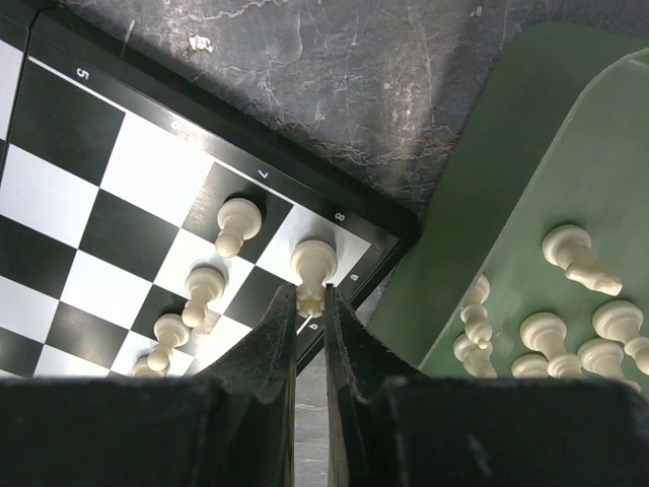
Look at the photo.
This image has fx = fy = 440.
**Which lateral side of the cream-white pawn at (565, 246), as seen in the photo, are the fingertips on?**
Left

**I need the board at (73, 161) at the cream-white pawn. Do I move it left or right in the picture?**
Right

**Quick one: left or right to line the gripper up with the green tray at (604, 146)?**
Right

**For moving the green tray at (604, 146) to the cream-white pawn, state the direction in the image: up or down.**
Down

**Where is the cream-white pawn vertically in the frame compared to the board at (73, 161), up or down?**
Down

